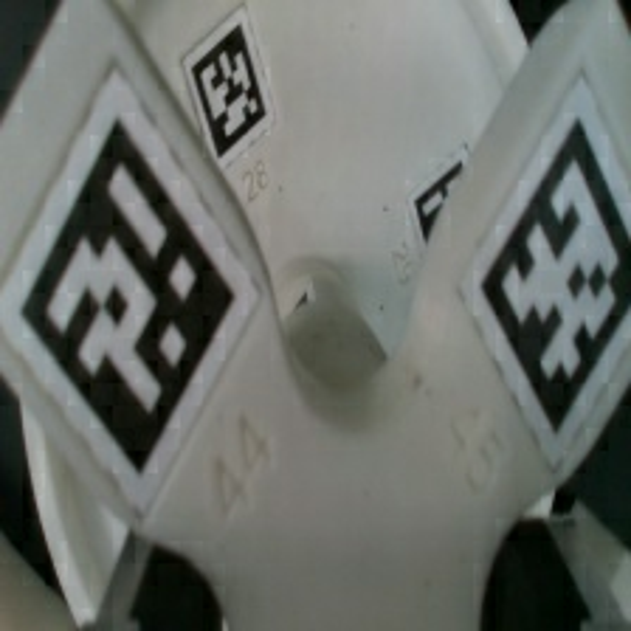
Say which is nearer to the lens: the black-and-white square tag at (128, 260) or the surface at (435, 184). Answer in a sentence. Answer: The black-and-white square tag at (128, 260) is nearer the lens.
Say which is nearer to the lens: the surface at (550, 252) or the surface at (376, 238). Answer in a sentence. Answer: The surface at (550, 252) is nearer the lens.
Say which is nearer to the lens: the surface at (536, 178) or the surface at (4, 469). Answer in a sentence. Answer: The surface at (536, 178) is nearer the lens.
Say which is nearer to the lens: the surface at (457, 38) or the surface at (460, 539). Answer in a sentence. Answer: The surface at (460, 539) is nearer the lens.
